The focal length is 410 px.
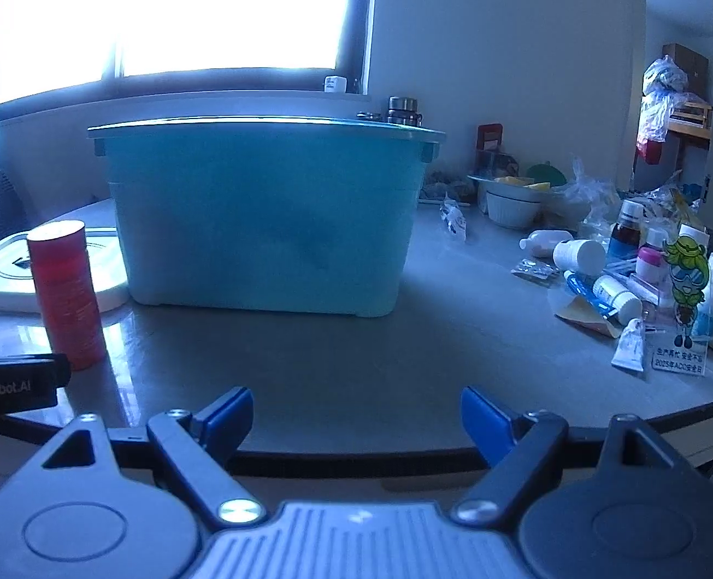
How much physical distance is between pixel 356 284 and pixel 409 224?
0.069m

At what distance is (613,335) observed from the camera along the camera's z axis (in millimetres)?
367

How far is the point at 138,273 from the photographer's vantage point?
1.117 feet

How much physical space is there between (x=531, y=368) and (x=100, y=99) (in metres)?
1.238

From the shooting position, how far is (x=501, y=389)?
0.943 feet

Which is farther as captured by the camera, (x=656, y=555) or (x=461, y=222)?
(x=461, y=222)

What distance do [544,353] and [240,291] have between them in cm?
27.9

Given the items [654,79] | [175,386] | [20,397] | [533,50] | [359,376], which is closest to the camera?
[20,397]

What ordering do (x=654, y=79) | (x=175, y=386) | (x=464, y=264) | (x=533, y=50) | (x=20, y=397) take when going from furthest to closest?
(x=654, y=79)
(x=533, y=50)
(x=464, y=264)
(x=175, y=386)
(x=20, y=397)

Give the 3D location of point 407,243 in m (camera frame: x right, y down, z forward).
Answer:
(0.044, -0.040, 0.351)

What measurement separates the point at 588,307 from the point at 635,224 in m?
0.199

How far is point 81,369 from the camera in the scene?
0.843ft

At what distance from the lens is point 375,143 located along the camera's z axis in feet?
0.958

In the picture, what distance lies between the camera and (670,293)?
394mm

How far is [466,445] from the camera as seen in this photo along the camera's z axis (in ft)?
0.767

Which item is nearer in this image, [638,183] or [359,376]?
[359,376]

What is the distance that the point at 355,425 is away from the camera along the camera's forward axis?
0.805 feet

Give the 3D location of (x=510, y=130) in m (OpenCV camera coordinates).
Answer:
(0.398, -0.415, 0.948)

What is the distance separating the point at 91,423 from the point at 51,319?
22.8 centimetres

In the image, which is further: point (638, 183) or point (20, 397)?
point (638, 183)

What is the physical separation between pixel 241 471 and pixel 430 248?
0.440 m

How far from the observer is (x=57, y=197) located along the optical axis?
90.6 centimetres

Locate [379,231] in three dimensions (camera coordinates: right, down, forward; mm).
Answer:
(19, -47, 332)
